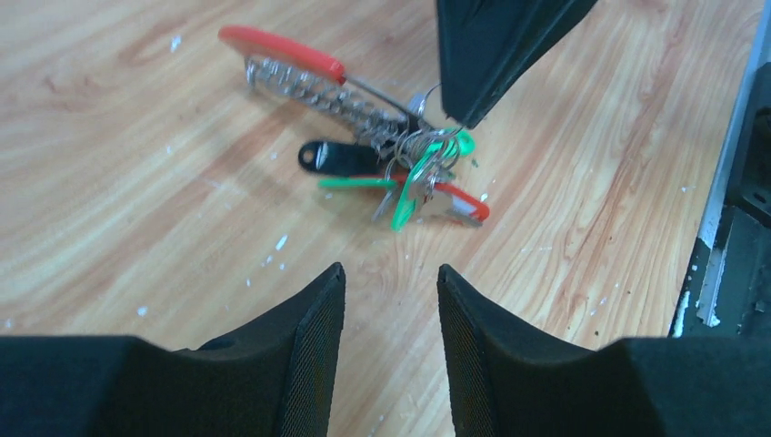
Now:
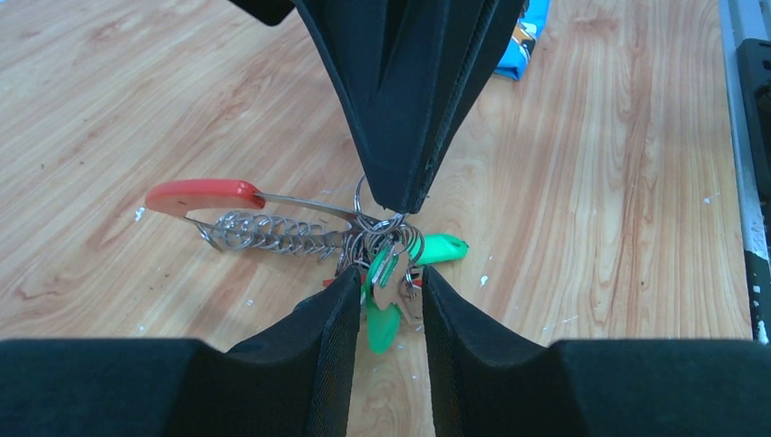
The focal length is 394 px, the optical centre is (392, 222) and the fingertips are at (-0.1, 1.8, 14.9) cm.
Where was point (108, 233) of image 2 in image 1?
[142, 52]
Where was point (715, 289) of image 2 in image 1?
[664, 259]
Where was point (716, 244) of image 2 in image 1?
[678, 225]
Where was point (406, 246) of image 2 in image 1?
[444, 151]
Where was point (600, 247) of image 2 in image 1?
[586, 200]
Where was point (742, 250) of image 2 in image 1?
[695, 236]
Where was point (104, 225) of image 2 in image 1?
[138, 43]
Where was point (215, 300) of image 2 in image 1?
[242, 145]
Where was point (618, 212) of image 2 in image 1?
[610, 177]
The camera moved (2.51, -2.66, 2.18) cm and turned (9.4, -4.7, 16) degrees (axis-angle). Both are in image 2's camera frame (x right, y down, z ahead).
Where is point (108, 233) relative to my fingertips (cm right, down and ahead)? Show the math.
Match in image 1: (142, 52)
Lens distortion: small
With the camera's turn undone = (142, 52) rotated by (-9.4, 4.7, -16) degrees = (169, 193)
Disparity in x = 169 − 108 = 61 px
Pixels from centre = 169 − 392 = -223 px
Depth = (focal length × move right − pixels from centre × move ahead) / disparity = (394 × 2.51 − (-223) × 2.18) / 61 = (988.94 − (-486.14)) / 61 = 1475.08 / 61 = 24.2 cm
Right of the camera ≈ -17.7 cm
Down from the camera ≈ 0.7 cm
Offset = (right, down, depth) − fingertips = (-17.7, 0.7, 24.2) − (-0.1, 1.8, 14.9) = (-17.6, -1.1, 9.3) cm
Would closing now pinch that exact spot? no
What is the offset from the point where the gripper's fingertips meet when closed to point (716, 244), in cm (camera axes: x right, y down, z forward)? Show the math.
Match in image 1: (678, 225)
Lens distortion: small
With the camera's turn undone = (678, 225) rotated by (-9.4, 4.7, -16) degrees = (728, 202)
Disparity in y = 202 − 244 = -42 px
Pixels from centre = 202 − 222 = -20 px
Depth = (focal length × move down − pixels from centre × move ahead) / disparity = (394 × (-2.66) − (-20) × 2.18) / (-42) = (-1048.04 − (-43.6)) / (-42) = -1004.44 / (-42) = 23.9 cm
Right of the camera ≈ 20.0 cm
Down from the camera ≈ 1.4 cm
Offset = (right, down, depth) − fingertips = (20.0, 1.4, 23.9) − (-0.1, 1.8, 14.9) = (20.1, -0.4, 9.0) cm
Would closing now pinch that exact spot? no
